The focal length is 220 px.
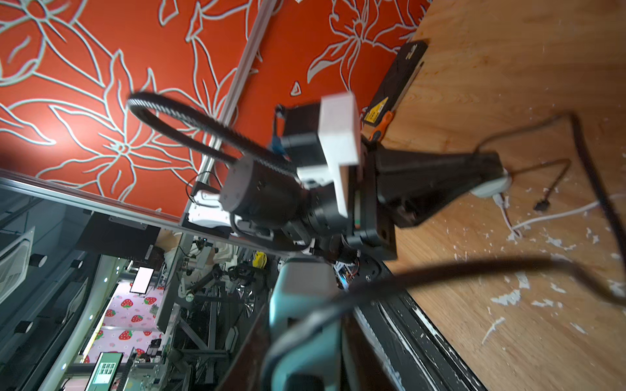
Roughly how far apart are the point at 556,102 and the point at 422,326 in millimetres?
415

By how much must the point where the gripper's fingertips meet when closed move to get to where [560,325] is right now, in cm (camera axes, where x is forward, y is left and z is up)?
(18.1, -32.0, -10.9)

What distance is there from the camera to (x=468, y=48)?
517mm

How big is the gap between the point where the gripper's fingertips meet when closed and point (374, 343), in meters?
0.48

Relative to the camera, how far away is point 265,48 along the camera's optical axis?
0.63 m

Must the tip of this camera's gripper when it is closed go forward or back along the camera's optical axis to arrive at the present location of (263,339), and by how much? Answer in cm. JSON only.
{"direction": "back", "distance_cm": 2.1}

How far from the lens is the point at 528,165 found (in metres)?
0.35

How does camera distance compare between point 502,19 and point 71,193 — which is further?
point 71,193

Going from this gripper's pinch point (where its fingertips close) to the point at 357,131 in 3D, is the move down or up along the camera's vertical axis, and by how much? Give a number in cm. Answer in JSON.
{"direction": "up", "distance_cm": 8.6}

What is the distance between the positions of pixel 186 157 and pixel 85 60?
0.977 feet

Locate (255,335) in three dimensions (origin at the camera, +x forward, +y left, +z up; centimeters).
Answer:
(7.5, 1.7, -4.6)

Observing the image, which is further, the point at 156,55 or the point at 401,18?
the point at 401,18

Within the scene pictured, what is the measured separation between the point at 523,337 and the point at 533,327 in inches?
0.72

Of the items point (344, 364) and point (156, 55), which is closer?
point (344, 364)

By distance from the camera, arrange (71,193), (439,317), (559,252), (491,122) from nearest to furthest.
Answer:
(559,252)
(439,317)
(491,122)
(71,193)

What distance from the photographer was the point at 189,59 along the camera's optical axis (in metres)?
0.59

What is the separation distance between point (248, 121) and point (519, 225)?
67.5 cm

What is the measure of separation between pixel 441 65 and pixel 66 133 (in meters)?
0.99

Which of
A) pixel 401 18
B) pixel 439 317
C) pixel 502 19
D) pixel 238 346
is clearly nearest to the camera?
pixel 439 317

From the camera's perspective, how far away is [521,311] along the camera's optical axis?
0.31 meters

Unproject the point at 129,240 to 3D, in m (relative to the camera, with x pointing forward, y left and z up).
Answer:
(0.798, 0.645, -0.171)

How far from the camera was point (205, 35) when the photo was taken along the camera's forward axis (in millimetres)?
582

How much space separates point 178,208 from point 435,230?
756 mm

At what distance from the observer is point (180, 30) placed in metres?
0.56

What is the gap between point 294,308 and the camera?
78 mm

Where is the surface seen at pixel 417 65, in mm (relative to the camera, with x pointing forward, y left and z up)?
(639, -326, 340)

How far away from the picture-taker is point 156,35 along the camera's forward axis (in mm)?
552
